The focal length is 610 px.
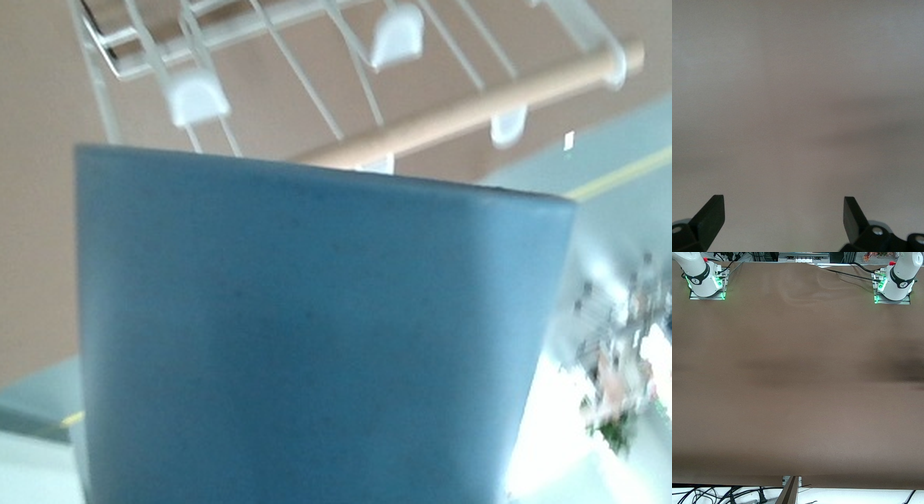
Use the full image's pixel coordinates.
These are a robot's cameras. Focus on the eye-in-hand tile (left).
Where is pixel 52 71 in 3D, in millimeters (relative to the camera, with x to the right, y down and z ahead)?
(-171, -108, 373)

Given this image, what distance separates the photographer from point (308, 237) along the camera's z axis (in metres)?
0.075

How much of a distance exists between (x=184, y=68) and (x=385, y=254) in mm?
359

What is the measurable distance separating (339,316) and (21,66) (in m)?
0.360

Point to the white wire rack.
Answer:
(289, 19)

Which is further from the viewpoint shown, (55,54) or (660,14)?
(660,14)

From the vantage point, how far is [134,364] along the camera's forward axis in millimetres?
82

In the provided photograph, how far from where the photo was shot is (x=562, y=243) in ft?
0.272

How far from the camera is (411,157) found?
61.5 cm

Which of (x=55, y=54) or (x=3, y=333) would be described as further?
(x=3, y=333)

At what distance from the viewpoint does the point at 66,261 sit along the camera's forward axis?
1.748 ft

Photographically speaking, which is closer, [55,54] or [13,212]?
[55,54]

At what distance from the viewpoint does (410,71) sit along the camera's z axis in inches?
19.73

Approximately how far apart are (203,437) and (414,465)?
3.0cm

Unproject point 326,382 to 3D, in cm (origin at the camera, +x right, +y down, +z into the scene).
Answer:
(-0.1, 1.7, 8.0)

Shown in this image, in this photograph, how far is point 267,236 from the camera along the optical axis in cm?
7.4

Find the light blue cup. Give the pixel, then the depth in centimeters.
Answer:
(305, 411), 8.1 centimeters

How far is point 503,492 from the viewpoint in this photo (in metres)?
0.096

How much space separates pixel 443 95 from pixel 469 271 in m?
0.495
